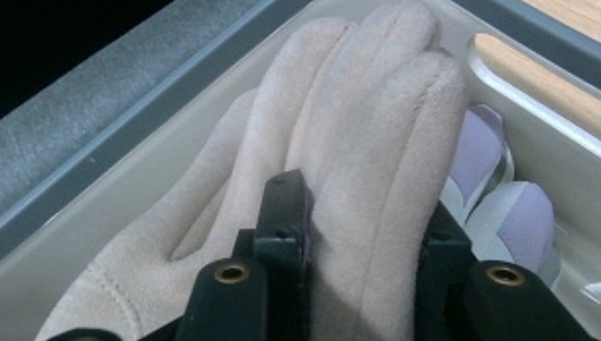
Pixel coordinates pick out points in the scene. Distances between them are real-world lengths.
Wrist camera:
Input: Now find how far the point at (227, 190) is from the point at (280, 91). Tell me briefly.
Output: approx 3.8 centimeters
Input: What depth does the camera see the point at (320, 109) at? Answer in a sentence.
Output: That's 10.2 centimeters.
Input: Depth of the point at (456, 54) from the viewer? Tell me briefly.
Output: Maybe 15.7 centimeters.
Input: Measure the straight-line distance from the point at (493, 328) to the point at (339, 215). Tell me briefly.
Output: Close to 3.1 centimeters.
Input: From the camera's viewpoint, is the point at (227, 190) closer in than the point at (493, 328)? Return a boolean.
Output: false
Input: What depth does the camera see the point at (280, 95) at? Answer in a sentence.
Output: The point at (280, 95) sits about 12.2 centimeters away.
Input: Do you think the point at (339, 215) or the point at (280, 91) is closer to the camera? Tell me briefly.
Output: The point at (339, 215), it seems.
